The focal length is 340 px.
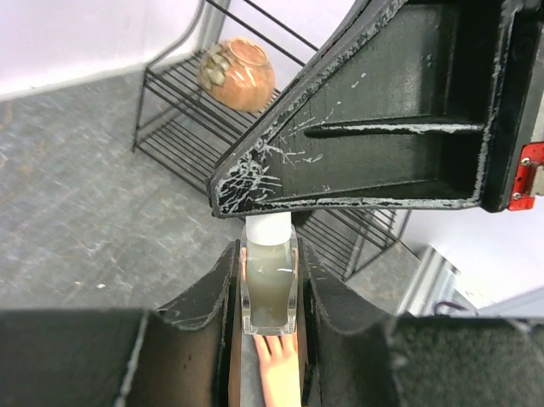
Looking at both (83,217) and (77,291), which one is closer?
(77,291)

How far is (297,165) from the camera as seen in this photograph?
4.13 inches

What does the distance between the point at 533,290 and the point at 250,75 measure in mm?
704

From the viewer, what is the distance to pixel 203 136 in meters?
0.676

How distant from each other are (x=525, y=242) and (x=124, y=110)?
0.808 meters

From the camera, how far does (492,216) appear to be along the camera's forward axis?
0.664 metres

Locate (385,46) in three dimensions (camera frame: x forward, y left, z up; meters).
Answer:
(0.094, -0.031, 0.044)

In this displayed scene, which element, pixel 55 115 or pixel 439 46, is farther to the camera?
pixel 55 115

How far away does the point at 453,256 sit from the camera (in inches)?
29.53

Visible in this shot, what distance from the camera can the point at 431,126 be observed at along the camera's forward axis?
0.096m

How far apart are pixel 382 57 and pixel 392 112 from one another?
0.016 metres

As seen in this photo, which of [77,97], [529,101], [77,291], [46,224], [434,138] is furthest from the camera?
[77,97]

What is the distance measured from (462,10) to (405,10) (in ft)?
0.051

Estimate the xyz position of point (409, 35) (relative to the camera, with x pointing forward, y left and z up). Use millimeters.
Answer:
(93, -38, 47)

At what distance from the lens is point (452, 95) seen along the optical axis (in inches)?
3.94

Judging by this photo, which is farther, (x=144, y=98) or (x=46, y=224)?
(x=144, y=98)

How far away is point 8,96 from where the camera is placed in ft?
1.825

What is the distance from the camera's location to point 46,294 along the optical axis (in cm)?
41.5

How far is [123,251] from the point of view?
48.4 cm

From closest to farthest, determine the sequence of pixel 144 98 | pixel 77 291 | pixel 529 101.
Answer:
pixel 529 101 → pixel 77 291 → pixel 144 98

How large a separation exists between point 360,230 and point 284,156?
62.9 cm

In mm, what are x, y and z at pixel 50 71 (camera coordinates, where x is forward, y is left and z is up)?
(606, 393, 234)

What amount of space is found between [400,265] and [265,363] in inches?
14.85
